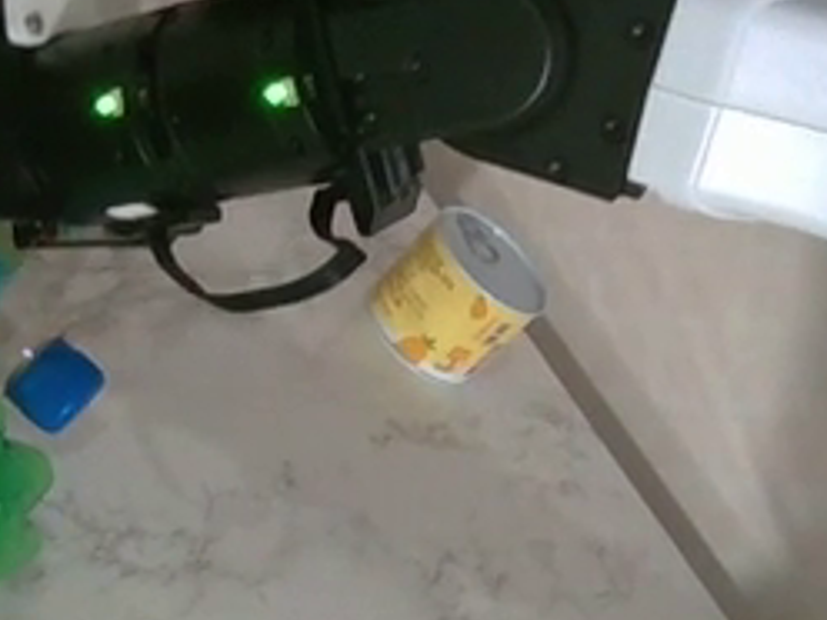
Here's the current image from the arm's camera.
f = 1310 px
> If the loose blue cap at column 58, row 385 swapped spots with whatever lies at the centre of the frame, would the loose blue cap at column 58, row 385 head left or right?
right
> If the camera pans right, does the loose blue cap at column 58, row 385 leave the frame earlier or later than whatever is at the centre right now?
earlier
